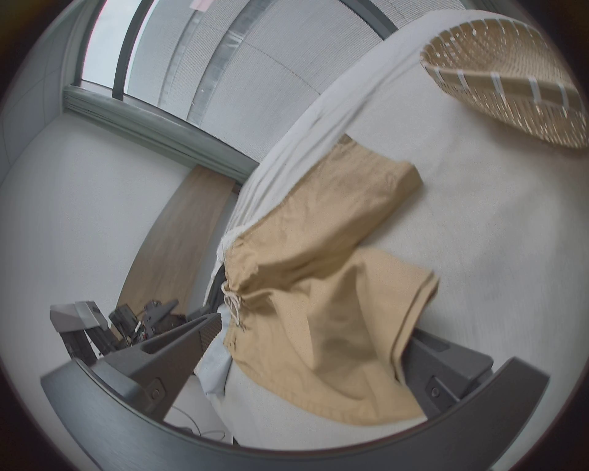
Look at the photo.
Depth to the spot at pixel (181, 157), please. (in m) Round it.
1.10 meters.
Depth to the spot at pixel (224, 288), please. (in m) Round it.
0.37 meters.
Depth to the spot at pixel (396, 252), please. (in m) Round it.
0.14 meters.
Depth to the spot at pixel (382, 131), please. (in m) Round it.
0.22 meters.
